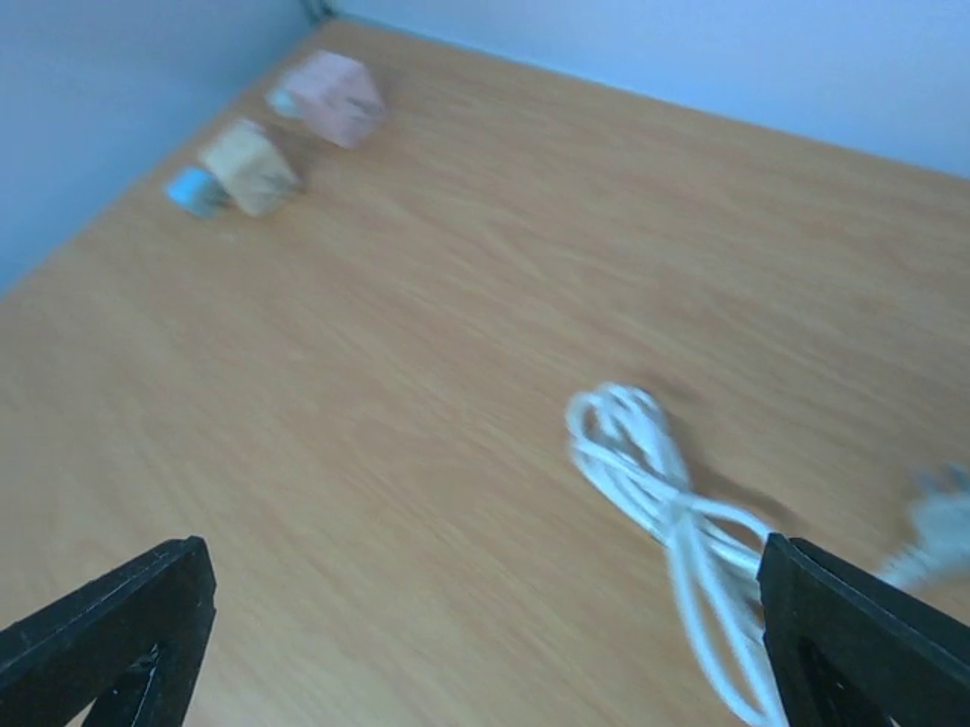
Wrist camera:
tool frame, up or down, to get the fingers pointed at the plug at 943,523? It's down in the gripper's frame.
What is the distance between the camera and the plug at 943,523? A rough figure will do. It's 0.28m away.
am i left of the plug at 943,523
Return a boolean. True
